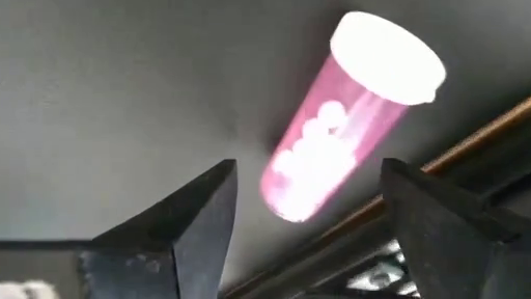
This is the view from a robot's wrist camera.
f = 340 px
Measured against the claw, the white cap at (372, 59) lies right.
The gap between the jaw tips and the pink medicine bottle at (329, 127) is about 1.8 centimetres.
